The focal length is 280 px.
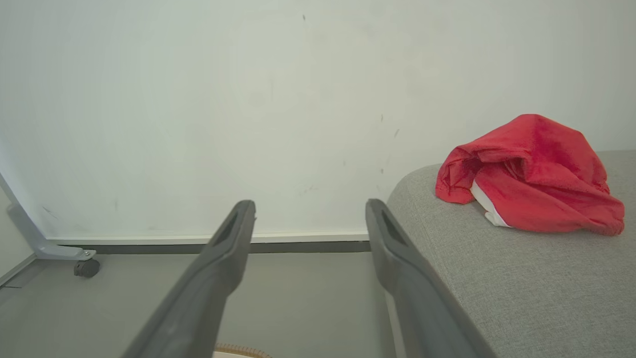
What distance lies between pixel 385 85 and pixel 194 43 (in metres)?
0.414

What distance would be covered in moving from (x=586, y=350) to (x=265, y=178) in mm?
651

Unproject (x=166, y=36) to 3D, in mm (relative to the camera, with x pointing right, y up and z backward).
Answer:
(-321, 302, -601)

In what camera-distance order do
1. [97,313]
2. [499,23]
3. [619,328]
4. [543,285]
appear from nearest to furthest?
[619,328] < [543,285] < [499,23] < [97,313]

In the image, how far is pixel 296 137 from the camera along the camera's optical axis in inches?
26.40

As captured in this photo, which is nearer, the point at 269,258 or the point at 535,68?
the point at 535,68

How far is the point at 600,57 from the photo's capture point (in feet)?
1.749

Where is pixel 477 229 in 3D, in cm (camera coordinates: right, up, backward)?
(19.4, -6.2, -33.1)

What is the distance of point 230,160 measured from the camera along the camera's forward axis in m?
0.712

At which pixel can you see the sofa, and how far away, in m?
[553,293], 0.235 m

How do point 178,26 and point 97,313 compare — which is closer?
point 178,26

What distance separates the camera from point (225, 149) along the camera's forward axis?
0.703 metres

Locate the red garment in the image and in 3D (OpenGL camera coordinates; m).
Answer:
(528, 176), at (0.240, 0.003, -0.309)

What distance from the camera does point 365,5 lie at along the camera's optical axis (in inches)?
21.46

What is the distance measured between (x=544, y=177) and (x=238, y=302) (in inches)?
26.79

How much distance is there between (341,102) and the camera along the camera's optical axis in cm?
62.6

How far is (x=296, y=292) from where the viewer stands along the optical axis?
699mm

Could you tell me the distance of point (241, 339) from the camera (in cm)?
59.6

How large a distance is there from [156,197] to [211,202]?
16.3 cm
